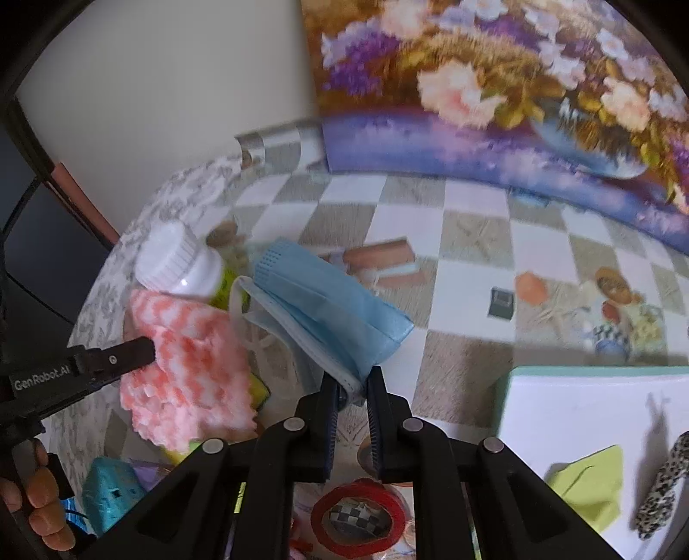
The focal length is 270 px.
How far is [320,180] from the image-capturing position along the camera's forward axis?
0.298 meters

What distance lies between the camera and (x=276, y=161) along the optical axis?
0.345 metres

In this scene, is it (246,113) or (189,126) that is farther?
(189,126)

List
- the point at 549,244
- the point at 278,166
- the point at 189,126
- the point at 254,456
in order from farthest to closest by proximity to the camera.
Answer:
the point at 189,126 → the point at 278,166 → the point at 549,244 → the point at 254,456

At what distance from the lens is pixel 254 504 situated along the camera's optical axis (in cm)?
4.4

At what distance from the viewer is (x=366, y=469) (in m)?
0.146

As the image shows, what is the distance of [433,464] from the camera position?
58 millimetres

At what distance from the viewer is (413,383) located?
16.8 centimetres

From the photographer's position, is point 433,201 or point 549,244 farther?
point 433,201

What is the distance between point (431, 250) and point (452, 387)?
0.114 meters

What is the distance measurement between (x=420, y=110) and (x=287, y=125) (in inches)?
7.64

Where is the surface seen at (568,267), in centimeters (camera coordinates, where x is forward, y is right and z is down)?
(17.4, 19.4, -3.2)

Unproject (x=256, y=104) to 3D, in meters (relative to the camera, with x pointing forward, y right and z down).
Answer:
(0.330, -0.156, -0.333)

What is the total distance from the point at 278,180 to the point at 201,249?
0.685 ft

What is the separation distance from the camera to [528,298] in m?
0.173

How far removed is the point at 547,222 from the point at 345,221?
20.7 centimetres

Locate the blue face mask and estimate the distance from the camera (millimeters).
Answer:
(327,310), 120 millimeters

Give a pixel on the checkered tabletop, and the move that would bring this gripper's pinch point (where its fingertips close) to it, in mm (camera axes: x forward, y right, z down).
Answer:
(469, 241), offset (80, 104, -90)

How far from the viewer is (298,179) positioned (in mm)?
311
